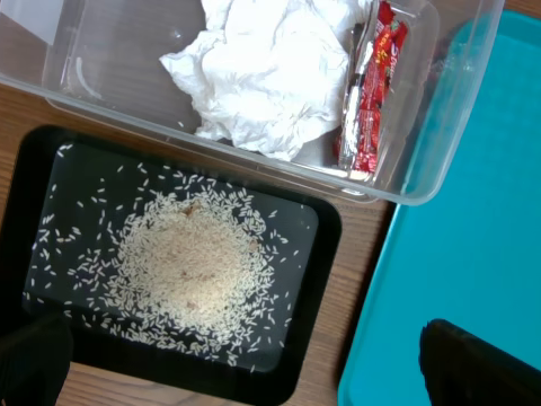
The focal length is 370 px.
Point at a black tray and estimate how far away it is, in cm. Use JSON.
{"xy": [80, 168], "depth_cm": 32.9}
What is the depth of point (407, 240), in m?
0.34
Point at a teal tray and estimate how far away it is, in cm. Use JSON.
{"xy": [493, 264], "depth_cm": 34.7}
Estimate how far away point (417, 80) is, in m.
0.33
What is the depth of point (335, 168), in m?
0.33
